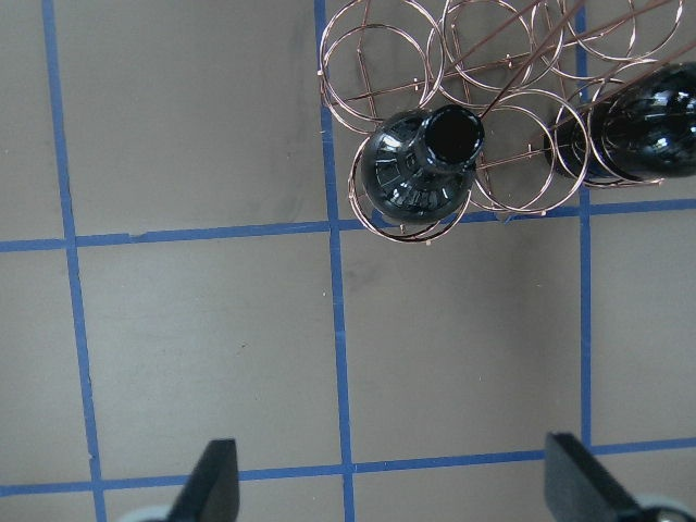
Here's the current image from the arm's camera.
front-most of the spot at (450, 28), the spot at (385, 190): spot at (385, 190)
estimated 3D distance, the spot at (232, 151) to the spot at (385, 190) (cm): 21.1
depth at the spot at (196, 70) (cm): 45.2
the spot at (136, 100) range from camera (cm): 45.4
